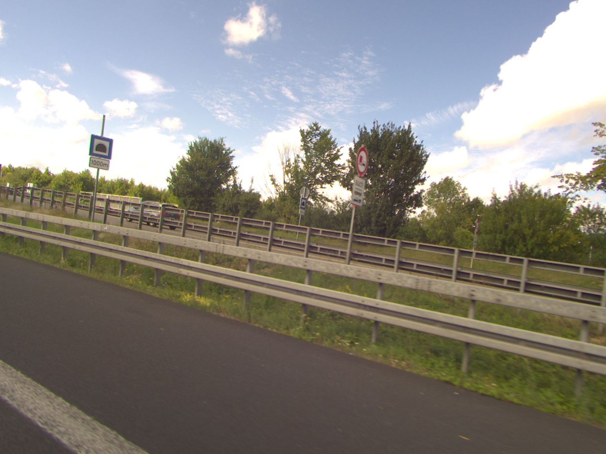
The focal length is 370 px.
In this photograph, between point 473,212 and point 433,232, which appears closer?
point 433,232

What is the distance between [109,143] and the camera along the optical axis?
15592mm

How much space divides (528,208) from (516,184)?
1518 millimetres

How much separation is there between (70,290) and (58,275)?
1706 millimetres

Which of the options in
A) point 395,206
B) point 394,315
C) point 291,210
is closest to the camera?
point 394,315

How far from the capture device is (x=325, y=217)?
1153 inches

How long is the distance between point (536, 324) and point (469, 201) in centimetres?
4851

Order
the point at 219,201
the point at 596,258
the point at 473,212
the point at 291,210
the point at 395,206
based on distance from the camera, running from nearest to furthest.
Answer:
the point at 596,258, the point at 395,206, the point at 291,210, the point at 219,201, the point at 473,212

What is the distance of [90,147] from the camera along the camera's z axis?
1515 centimetres

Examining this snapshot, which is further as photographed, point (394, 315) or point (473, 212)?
point (473, 212)

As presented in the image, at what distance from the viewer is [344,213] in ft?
90.0

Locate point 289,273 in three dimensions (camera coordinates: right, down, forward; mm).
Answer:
(-360, 1208, 10083)

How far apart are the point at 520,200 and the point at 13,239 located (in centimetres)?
2602

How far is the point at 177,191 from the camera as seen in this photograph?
38080mm

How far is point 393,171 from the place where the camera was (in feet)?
81.1

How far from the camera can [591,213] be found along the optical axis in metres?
20.4

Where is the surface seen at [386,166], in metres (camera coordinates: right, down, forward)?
(5.68, -3.92, 25.46)

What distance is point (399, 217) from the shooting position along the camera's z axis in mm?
26417

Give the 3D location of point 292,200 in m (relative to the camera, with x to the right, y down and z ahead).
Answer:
(-0.91, -2.11, 31.19)

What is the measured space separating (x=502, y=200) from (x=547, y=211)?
2.61m

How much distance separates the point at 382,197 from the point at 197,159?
18.7 m

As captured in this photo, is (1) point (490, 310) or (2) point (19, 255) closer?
(1) point (490, 310)

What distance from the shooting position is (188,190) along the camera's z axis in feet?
120
